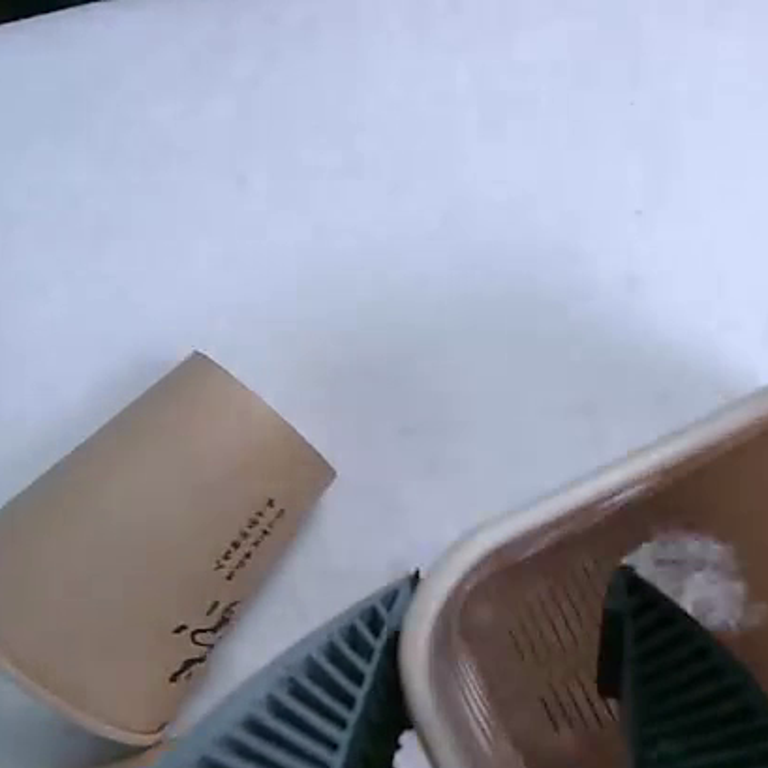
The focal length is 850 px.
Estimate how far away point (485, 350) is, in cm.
28.0
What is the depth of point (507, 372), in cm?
27.8
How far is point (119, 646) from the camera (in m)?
0.208
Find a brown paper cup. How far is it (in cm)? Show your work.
Location: (98, 586)
Endpoints: (18, 678), (243, 385)
Size in the image = sqrt((243 - 18)**2 + (678 - 385)**2) = 369 px
Real size ~ 8.8 cm
Distance from the camera = focal length * real size / size in the image = 850 * 8.8 / 369 = 20.3 cm
